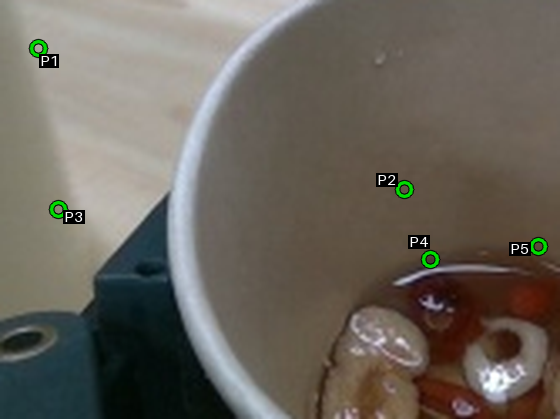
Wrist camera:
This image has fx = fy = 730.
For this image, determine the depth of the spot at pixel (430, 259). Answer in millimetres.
134
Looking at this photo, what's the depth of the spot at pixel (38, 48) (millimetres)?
283
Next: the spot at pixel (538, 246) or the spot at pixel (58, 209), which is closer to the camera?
spot at pixel (538, 246)
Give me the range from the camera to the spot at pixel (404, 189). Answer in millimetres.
118
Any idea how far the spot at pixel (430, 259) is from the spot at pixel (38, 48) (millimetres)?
199
